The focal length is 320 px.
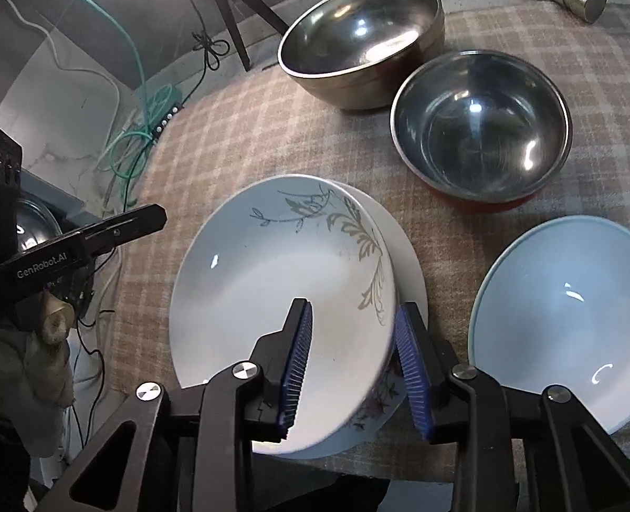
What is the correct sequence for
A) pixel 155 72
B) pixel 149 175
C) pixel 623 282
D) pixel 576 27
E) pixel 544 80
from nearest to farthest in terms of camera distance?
pixel 623 282 < pixel 544 80 < pixel 576 27 < pixel 149 175 < pixel 155 72

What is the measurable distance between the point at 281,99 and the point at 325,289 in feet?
0.742

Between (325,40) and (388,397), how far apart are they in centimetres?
29.5

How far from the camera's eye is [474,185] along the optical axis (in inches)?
7.17

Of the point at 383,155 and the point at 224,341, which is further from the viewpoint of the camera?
the point at 383,155

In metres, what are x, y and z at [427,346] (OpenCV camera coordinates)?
(0.032, 0.027, 0.087)

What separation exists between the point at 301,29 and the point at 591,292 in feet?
0.999

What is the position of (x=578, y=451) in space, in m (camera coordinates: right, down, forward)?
(0.055, 0.046, 0.043)

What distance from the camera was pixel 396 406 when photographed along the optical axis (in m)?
0.162

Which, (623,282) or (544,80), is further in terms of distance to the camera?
(544,80)

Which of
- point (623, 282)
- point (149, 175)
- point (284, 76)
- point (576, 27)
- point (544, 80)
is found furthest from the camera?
point (149, 175)

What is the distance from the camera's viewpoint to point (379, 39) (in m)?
0.244

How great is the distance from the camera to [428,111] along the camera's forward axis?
0.599ft

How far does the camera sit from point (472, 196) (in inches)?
5.76

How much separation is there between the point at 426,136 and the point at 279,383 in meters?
0.171

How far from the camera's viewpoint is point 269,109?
32.3cm

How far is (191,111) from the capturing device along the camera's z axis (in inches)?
16.28

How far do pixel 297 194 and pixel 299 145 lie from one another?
89 mm

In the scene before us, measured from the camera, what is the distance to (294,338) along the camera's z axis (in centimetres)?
9.5

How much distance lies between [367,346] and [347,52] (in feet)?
0.829

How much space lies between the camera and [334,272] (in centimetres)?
19.9

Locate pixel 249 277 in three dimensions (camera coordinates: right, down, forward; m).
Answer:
(-0.048, 0.016, 0.232)

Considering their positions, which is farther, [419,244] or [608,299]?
[419,244]
